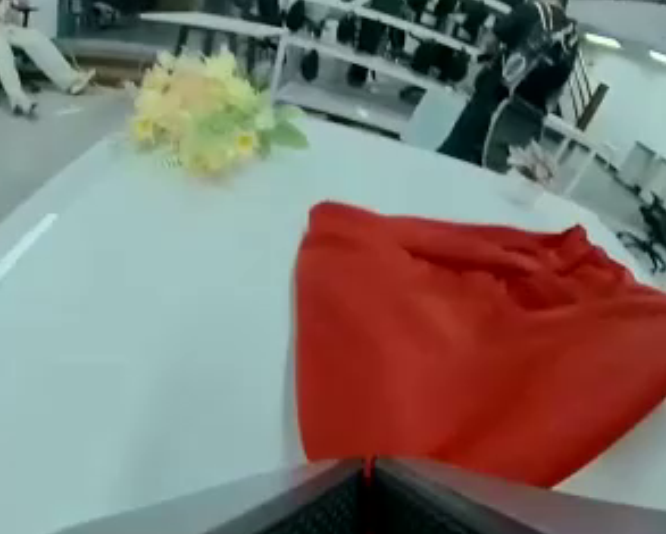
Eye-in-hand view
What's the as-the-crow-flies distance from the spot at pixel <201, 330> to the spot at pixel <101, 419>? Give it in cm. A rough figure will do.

7 cm

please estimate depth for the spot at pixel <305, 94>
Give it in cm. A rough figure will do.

296 cm

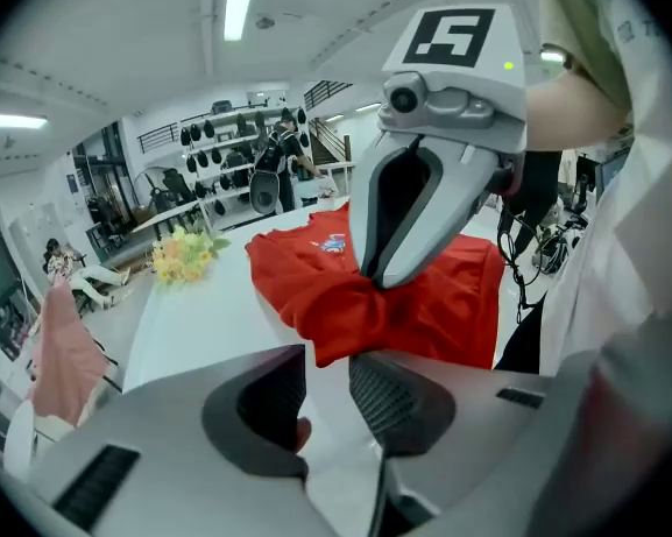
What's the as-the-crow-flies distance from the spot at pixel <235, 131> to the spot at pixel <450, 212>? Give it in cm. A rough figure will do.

330 cm

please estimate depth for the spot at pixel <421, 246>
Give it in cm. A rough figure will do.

11 cm

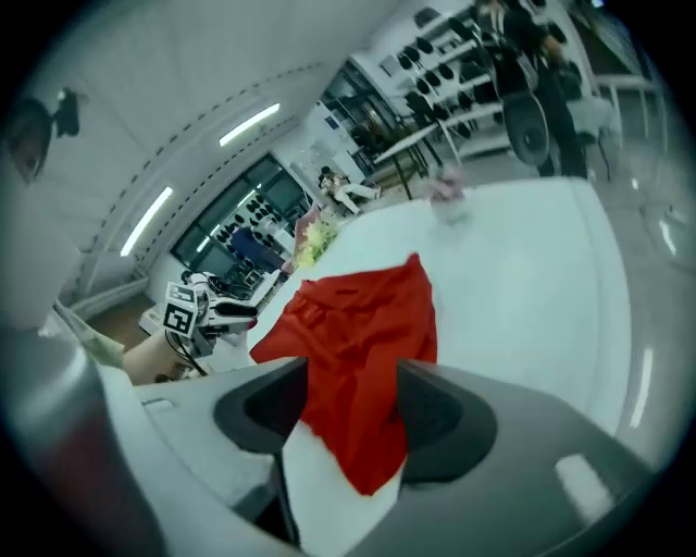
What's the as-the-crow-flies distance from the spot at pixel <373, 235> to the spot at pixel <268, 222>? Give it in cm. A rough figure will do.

380 cm

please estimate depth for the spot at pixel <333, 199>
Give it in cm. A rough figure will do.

370 cm

